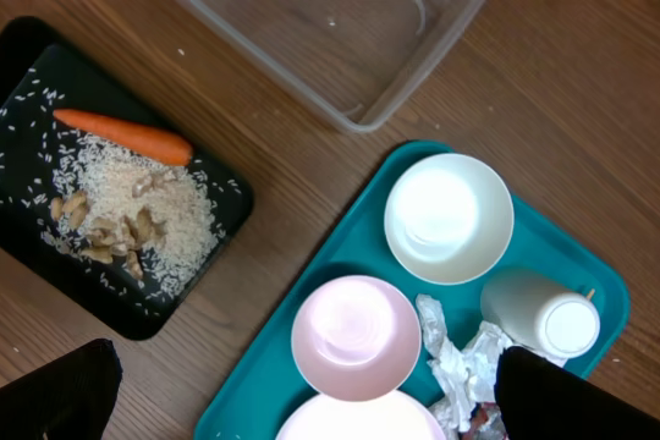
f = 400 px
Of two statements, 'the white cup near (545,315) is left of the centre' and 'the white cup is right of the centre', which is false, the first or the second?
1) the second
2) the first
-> 2
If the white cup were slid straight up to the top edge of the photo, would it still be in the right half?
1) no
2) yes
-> 2
